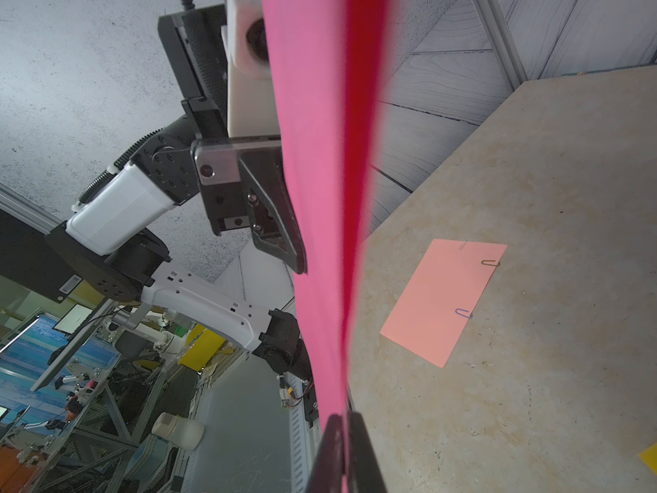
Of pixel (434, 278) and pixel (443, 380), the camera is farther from pixel (434, 278).
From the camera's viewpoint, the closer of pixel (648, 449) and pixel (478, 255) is pixel (648, 449).
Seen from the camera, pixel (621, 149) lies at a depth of 36 cm.
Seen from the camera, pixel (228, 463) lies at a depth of 58 cm.
